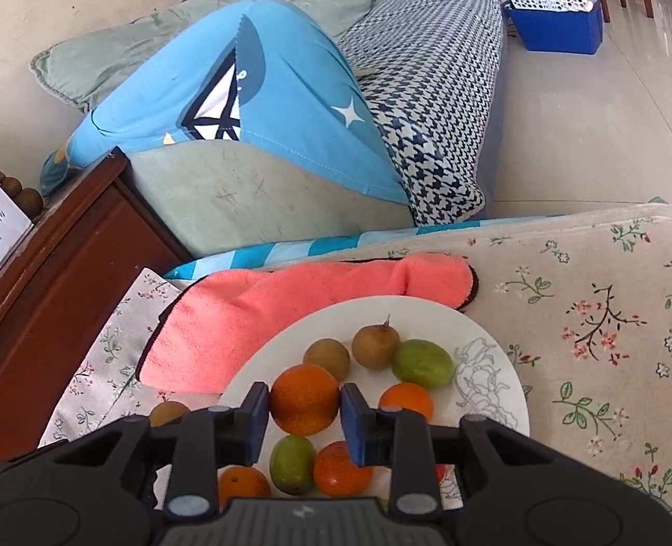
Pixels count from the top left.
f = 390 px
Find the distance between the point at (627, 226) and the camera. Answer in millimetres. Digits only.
222
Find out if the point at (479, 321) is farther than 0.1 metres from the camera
yes
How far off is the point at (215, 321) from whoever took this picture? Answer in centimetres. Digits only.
31.2
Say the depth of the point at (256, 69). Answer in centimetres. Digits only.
26.8
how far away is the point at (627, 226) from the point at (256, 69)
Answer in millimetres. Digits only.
301
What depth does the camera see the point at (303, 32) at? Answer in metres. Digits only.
0.255
